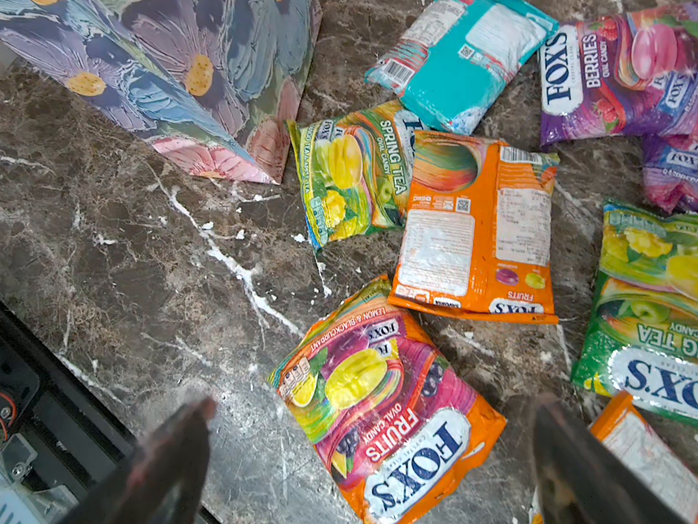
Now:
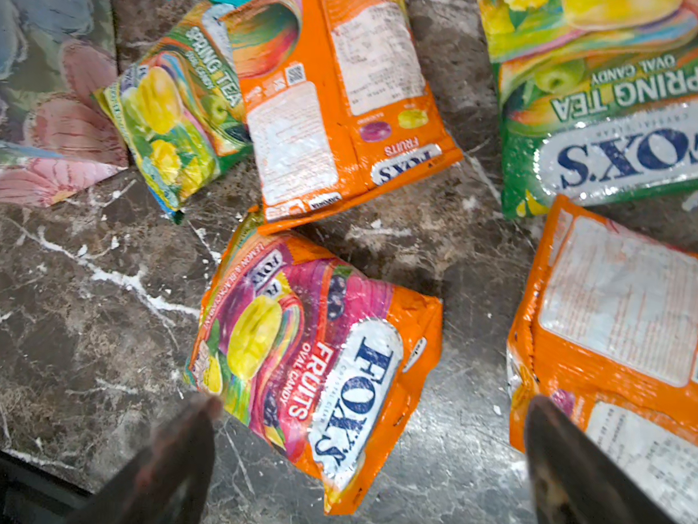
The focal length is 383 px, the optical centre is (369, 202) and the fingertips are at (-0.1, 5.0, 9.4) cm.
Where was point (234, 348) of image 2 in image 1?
[336, 378]
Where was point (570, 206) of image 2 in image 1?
[629, 402]
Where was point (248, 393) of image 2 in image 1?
[333, 419]
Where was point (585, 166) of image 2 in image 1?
[645, 379]
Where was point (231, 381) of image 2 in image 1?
[321, 403]
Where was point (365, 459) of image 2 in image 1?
[405, 514]
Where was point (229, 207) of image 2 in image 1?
[353, 260]
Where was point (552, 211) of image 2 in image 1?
[615, 399]
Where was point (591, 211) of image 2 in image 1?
[638, 411]
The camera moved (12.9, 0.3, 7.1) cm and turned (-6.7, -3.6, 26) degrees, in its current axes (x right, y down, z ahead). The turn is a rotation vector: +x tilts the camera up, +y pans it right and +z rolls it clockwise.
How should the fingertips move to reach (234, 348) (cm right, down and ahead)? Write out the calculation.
In image 1: (336, 378)
Lens distortion: small
With the camera's turn undone = (336, 378) rotated by (6.7, 3.6, -26) degrees = (428, 320)
Shift in x = 428 − 234 = 194 px
Pixels from centre = 428 − 369 = 59 px
Depth = (focal length × move right − pixels from centre × move ahead) / shift = (383 × 12.9 − 59 × 7.1) / 194 = (4940.7 − 418.9) / 194 = 4521.8 / 194 = 23.3 cm
Right of the camera ≈ -8.2 cm
Down from the camera ≈ 8.3 cm
From the fingertips = (right, down, depth) − fingertips = (-8.2, 8.3, 23.3) − (-0.1, 5.0, 9.4) = (-8.1, 3.3, 13.9) cm
Between the fingers? no
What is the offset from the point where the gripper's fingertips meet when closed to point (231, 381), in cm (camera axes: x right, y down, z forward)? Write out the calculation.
In image 1: (321, 403)
Lens distortion: small
With the camera's turn undone = (321, 403) rotated by (6.7, 3.6, -26) degrees = (425, 346)
Shift in x = 425 − 231 = 194 px
Pixels from centre = 425 − 369 = 56 px
Depth = (focal length × move right − pixels from centre × move ahead) / shift = (383 × 12.9 − 56 × 7.1) / 194 = (4940.7 − 397.6) / 194 = 4543.1 / 194 = 23.4 cm
Right of the camera ≈ -8.4 cm
Down from the camera ≈ 10.3 cm
From the fingertips = (right, down, depth) − fingertips = (-8.4, 10.3, 23.4) − (-0.1, 5.0, 9.4) = (-8.3, 5.3, 14.0) cm
Between the fingers? no
